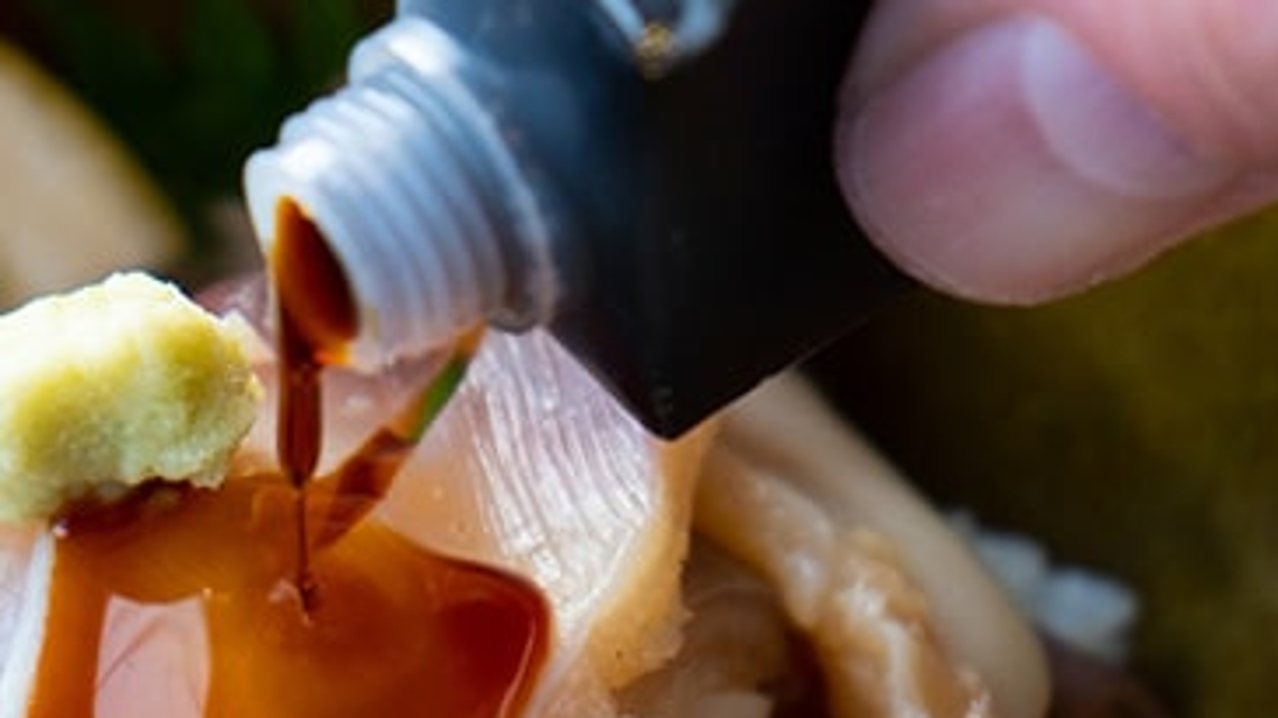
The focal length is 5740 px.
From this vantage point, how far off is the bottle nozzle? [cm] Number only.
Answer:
23.6
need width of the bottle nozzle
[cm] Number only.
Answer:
1.3
